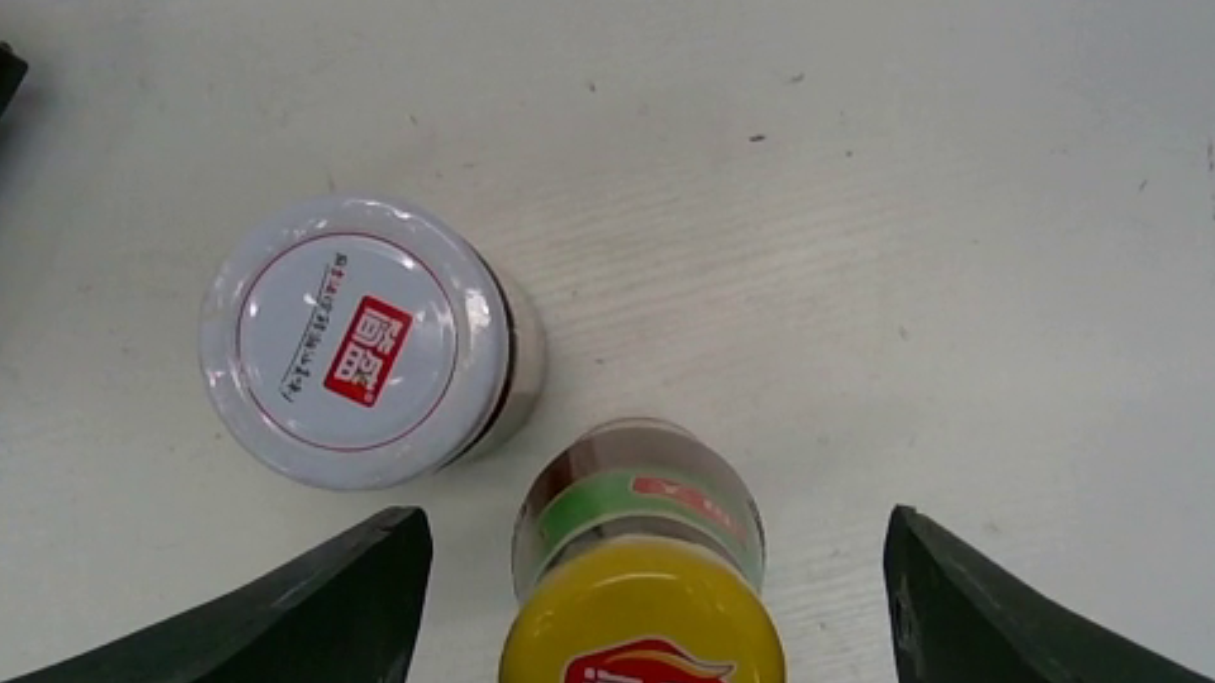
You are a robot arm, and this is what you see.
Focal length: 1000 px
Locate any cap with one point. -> <641, 681>
